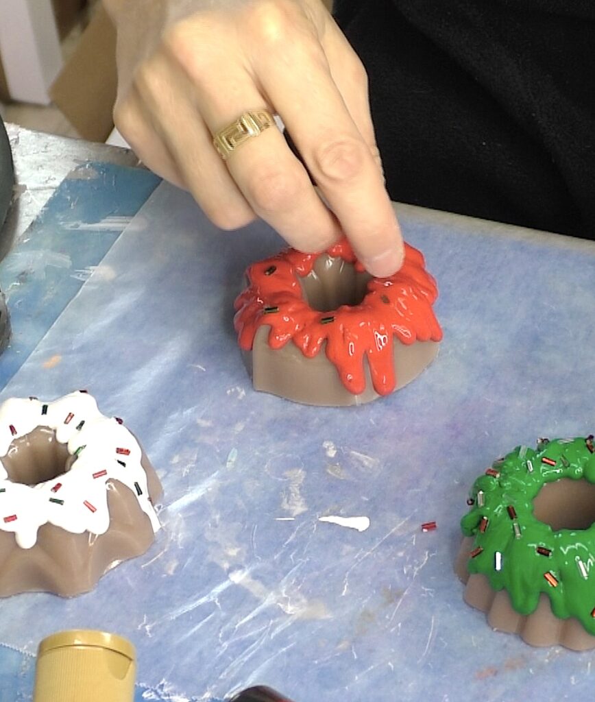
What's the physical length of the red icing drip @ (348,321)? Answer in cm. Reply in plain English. close to 7.8 centimetres
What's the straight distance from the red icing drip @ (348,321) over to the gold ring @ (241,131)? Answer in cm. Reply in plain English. My estimate is 9.9 centimetres.
